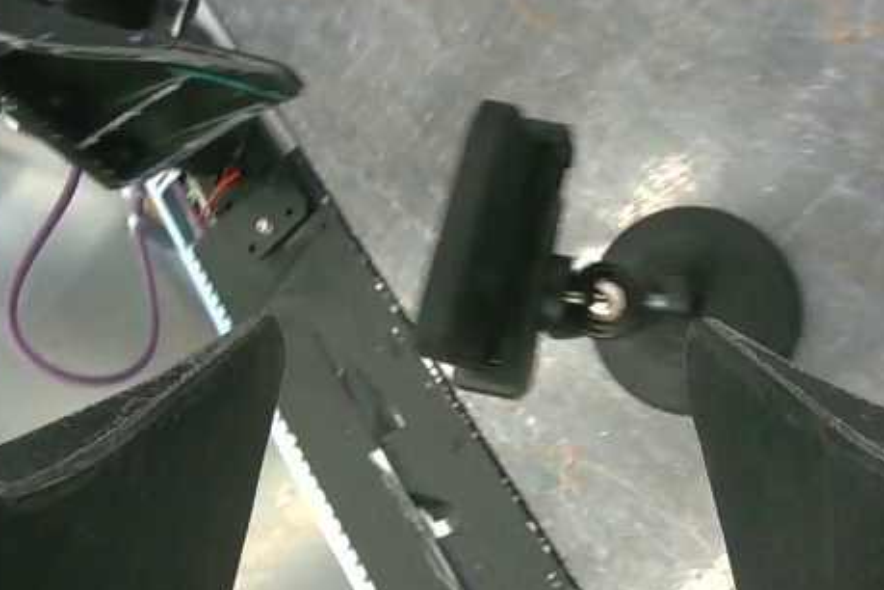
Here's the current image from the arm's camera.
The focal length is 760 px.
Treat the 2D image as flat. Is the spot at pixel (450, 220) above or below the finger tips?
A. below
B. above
B.

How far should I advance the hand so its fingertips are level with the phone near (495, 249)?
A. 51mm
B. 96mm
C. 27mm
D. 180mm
A.

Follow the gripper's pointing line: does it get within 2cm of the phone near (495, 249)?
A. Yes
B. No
B.

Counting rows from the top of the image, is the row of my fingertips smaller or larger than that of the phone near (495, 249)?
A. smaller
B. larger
B.

